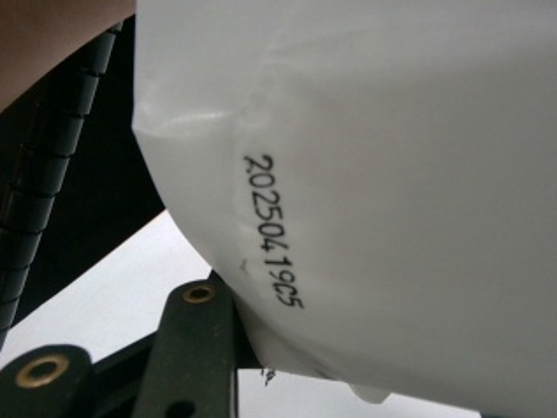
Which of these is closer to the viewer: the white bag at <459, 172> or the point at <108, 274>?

The closer one is the white bag at <459, 172>.

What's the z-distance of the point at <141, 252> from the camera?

16.0 inches, roughly.

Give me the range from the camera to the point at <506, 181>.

I'd estimate 1.9 inches.

